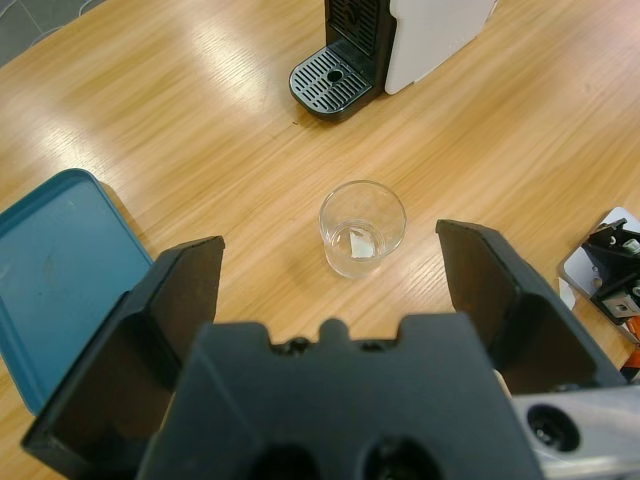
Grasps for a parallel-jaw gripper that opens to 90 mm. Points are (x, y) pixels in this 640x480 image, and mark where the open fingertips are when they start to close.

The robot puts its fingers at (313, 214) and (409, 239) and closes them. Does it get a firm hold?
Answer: Yes

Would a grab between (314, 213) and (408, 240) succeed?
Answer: Yes

